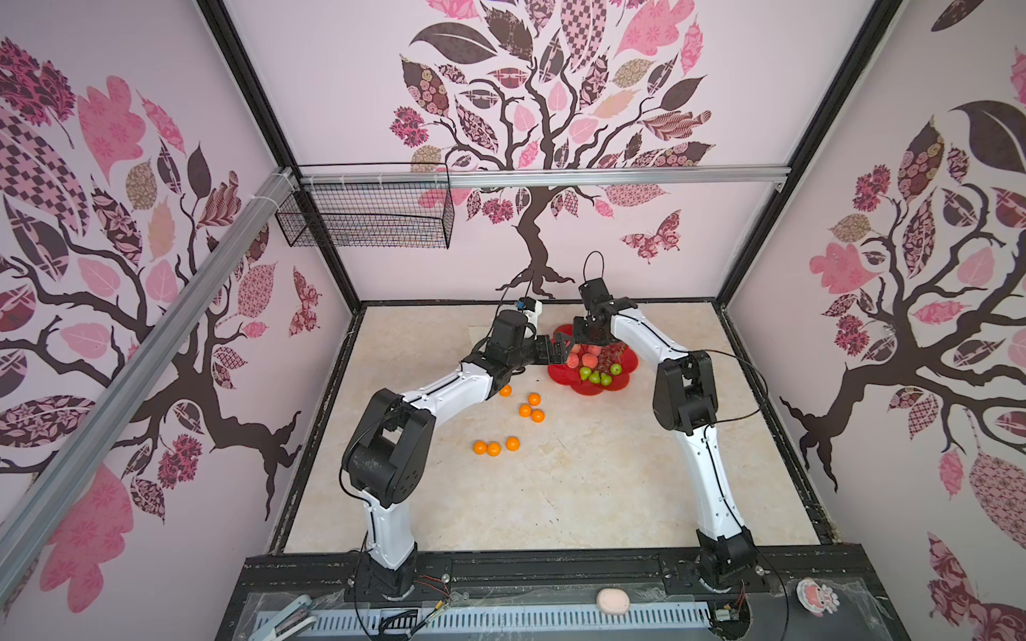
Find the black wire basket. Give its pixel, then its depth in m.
(310, 216), 0.983 m
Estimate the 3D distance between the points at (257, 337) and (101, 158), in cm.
38.6
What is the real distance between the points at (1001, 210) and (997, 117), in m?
0.13
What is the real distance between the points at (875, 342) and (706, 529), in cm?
48.8
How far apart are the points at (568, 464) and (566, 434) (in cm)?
7.4
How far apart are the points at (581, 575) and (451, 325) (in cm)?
73.9
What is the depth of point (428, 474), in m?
0.90
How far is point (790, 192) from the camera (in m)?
0.96
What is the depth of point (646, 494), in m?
0.87
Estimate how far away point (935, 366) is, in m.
0.64
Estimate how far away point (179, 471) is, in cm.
63.7
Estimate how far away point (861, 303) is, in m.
0.78
